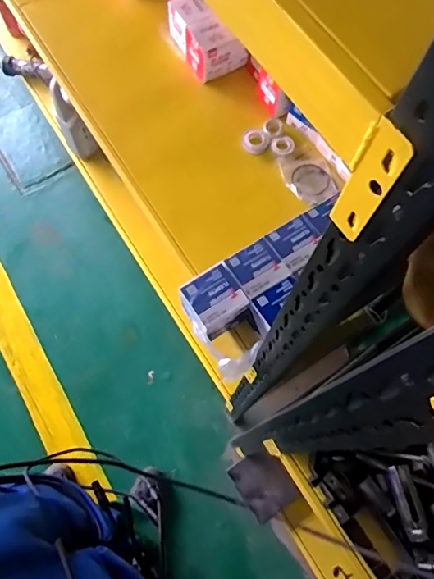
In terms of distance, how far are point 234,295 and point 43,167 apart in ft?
4.248

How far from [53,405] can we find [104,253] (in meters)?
0.534

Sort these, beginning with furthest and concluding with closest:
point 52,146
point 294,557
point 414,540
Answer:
point 52,146
point 294,557
point 414,540

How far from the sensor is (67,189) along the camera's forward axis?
1.709 metres

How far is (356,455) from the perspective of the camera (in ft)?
2.133

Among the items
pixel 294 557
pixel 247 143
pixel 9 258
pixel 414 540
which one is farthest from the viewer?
pixel 9 258

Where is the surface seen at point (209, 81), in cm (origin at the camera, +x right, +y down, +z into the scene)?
(-1.5, -43.4, 97.5)

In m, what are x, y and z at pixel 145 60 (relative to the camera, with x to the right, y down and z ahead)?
(-0.146, -0.470, 0.956)

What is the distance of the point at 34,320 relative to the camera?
1532 mm

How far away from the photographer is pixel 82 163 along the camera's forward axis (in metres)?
1.486

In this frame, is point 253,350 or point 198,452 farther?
point 198,452

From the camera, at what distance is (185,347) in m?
1.519

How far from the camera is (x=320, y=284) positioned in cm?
39.2

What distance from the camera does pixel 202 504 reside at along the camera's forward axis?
1.381m

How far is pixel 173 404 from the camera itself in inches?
56.29

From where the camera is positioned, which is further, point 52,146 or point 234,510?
point 52,146

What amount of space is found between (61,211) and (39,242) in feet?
0.440

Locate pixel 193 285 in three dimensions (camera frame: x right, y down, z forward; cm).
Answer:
(-3.7, -0.6, 72.8)

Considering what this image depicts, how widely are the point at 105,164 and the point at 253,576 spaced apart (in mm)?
1297

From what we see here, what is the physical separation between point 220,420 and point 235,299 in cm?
80.0

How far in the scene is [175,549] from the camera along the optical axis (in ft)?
4.476

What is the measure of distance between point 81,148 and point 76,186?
0.948 feet
